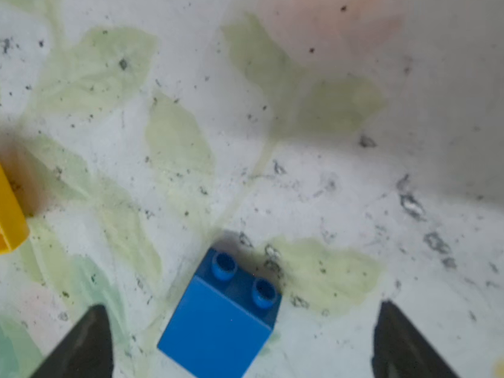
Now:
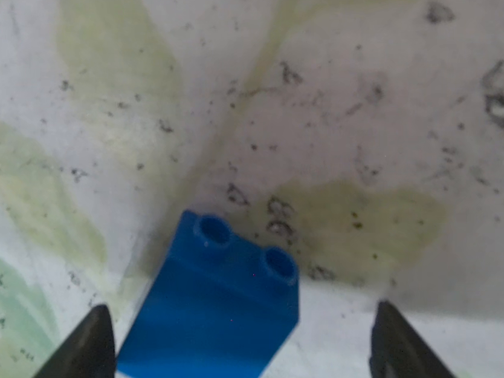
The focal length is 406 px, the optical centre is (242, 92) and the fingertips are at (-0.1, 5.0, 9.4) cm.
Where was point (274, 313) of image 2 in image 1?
[259, 325]
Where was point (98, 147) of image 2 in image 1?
[162, 199]
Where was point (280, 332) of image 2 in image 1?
[261, 339]
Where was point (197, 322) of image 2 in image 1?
[212, 318]
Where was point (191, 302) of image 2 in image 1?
[208, 310]
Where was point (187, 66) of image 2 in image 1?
[218, 156]
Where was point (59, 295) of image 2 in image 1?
[129, 294]
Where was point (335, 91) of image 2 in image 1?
[306, 181]
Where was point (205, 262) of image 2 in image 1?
[217, 284]
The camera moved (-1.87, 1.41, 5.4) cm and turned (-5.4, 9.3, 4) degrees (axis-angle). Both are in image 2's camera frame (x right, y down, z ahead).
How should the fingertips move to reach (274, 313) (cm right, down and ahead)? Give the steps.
In image 1: (259, 325)
Lens distortion: small
Without the rotation = (259, 325) rotated by (5.4, -9.3, -4) degrees = (208, 278)
Shift in x = 208 - 274 = -66 px
Pixels from centre = 208 - 242 = -34 px
Depth = (focal length × move right - pixels from centre × move ahead) / shift = (406 × (-1.87) - (-34) × 5.4) / (-66) = (-759.22 - (-183.6)) / (-66) = -575.62 / (-66) = 8.7 cm
Right of the camera ≈ 0.7 cm
Down from the camera ≈ 4.4 cm
Offset = (right, down, depth) - fingertips = (0.7, 4.4, 8.7) - (-0.1, 5.0, 9.4) = (0.8, -0.6, -0.7) cm
Would the fingertips close on that exact spot? yes
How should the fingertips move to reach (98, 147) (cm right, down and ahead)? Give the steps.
In image 1: (162, 199)
Lens distortion: small, but non-square pixels can throw off triangulation
Depth by eye ≈ 9.5 cm
Right of the camera = (x - centre x) × depth / focal length = (98 - 242) × 9.5 / 406 = -3.4 cm
Down from the camera = (y - centre y) × depth / focal length = (147 - 92) × 9.5 / 406 = 1.3 cm
Offset = (right, down, depth) - fingertips = (-3.4, 1.3, 9.5) - (-0.1, 5.0, 9.4) = (-3.3, -3.7, 0.1) cm
Would the fingertips close on that exact spot? no
